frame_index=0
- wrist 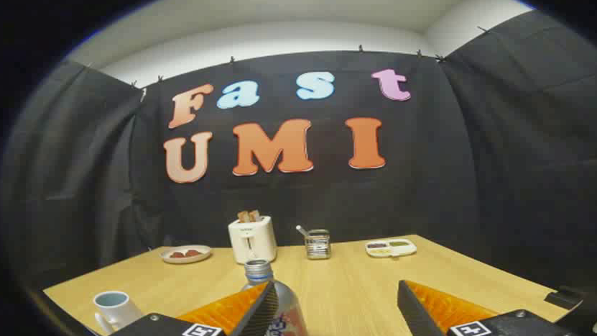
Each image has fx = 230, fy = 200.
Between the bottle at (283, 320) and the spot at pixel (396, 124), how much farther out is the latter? approximately 77.9 cm
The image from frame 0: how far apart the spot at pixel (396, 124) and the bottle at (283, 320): approximately 100.4 cm
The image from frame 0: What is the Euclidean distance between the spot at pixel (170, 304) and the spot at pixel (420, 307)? approximately 51.3 cm
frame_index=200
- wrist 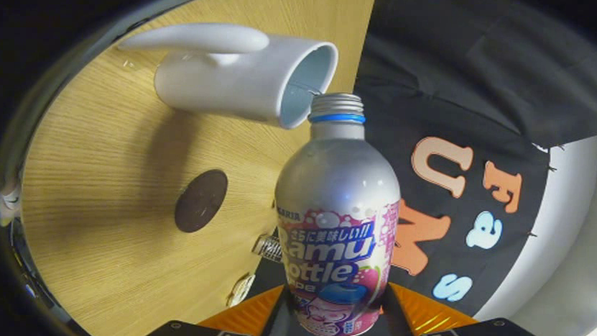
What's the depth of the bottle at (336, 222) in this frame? approximately 9.2 cm
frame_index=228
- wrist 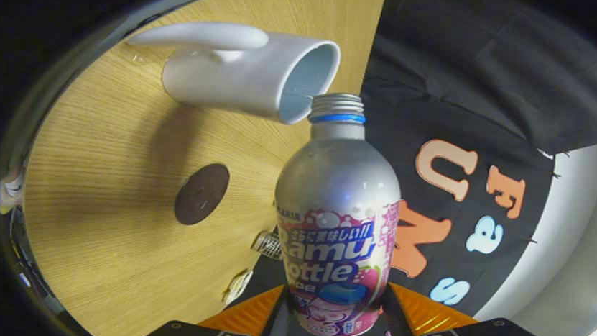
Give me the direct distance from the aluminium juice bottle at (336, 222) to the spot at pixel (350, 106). approximately 6.1 cm
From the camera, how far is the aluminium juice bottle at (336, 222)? approximately 9.2 cm
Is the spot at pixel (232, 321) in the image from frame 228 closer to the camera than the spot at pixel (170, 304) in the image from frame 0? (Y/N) Y
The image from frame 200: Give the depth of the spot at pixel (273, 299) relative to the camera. approximately 11.0 cm
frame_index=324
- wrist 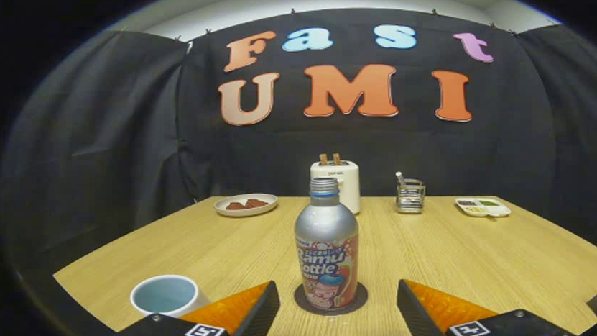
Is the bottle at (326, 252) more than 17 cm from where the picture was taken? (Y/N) Y
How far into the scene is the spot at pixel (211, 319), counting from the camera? approximately 8.9 cm
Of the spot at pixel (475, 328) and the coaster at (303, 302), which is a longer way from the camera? the coaster at (303, 302)
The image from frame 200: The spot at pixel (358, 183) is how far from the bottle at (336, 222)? approximately 2.1 cm
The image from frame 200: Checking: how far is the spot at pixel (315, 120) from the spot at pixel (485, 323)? approximately 13.5 cm
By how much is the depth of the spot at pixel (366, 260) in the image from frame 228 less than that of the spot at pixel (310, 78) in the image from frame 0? 96.7 cm
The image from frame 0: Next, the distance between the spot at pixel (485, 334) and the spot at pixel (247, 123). approximately 110.3 cm
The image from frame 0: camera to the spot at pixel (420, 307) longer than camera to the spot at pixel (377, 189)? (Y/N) N
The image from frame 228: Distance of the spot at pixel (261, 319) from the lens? approximately 8.8 cm
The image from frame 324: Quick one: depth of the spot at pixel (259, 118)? approximately 103.0 cm
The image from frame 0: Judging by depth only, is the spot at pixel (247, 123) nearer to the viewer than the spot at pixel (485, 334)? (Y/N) N
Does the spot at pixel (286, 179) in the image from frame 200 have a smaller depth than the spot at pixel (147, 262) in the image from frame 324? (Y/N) Y
